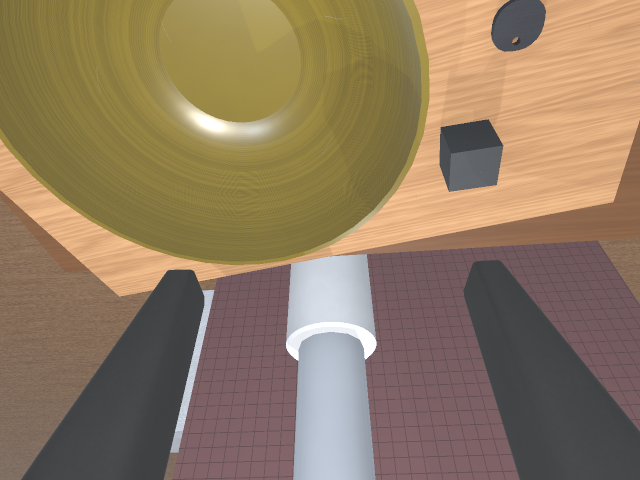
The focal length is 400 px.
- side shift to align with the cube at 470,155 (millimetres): right by 80
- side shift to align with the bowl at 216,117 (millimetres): left by 63
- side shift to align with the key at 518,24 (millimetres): right by 94
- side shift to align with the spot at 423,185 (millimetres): right by 67
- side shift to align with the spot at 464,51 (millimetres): right by 72
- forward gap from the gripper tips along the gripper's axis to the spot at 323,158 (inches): 5
